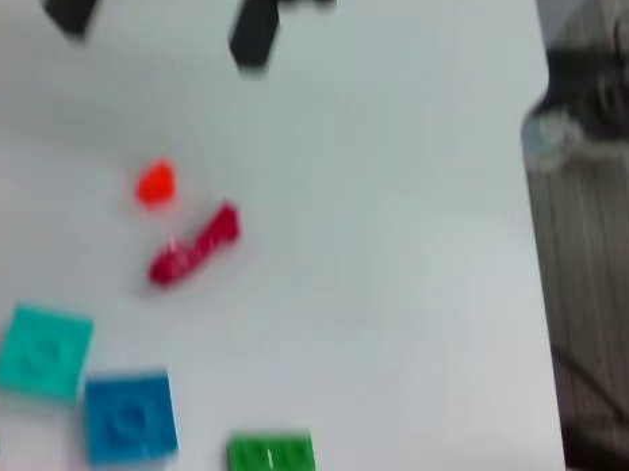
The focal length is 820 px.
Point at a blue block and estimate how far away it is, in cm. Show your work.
Position in the image: (41, 359)
Edges: (33, 394), (52, 314)
Apparent size = √((52 − 33)² + (394 − 314)²) = 82 px
Real size ≈ 3.1 cm
Distance = focal length × real size / apparent size = 820 × 3.1 / 82 = 31.0 cm
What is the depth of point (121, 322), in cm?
33.3
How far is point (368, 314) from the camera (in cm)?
35.9
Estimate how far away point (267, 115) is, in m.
0.423
